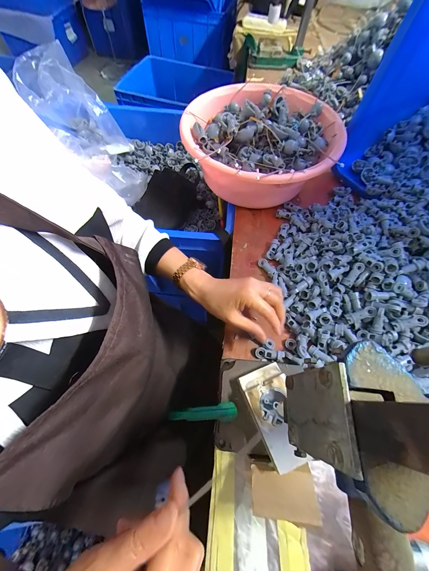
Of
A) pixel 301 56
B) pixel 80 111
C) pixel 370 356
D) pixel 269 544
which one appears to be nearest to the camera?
pixel 370 356

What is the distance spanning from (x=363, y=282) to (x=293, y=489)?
0.320 m

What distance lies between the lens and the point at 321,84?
0.655 meters

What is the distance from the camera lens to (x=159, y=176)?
2.097 feet

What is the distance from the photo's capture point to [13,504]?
15.6cm

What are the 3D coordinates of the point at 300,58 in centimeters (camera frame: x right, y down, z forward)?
(35.2, -92.6, 89.1)

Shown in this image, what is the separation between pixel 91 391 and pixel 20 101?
0.882 ft

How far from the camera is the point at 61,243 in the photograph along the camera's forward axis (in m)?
0.191

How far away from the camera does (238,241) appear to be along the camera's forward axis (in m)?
0.458

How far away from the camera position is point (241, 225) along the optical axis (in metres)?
0.484

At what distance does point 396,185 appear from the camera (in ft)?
1.546

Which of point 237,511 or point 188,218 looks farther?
point 188,218

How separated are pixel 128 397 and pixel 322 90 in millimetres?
921

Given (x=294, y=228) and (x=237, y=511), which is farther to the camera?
(x=294, y=228)

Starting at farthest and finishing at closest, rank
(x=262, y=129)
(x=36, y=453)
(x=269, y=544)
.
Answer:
(x=262, y=129) > (x=269, y=544) > (x=36, y=453)

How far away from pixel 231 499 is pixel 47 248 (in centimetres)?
35.1

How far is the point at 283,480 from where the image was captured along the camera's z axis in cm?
25.5

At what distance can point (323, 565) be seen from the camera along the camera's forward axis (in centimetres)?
25.2

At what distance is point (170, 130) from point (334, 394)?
3.056ft

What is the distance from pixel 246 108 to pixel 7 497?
0.630 metres

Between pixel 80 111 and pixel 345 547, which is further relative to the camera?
pixel 80 111

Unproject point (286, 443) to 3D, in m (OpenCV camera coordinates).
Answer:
(0.084, 0.183, 0.252)

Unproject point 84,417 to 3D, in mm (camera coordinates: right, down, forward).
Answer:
(-118, 120, 199)
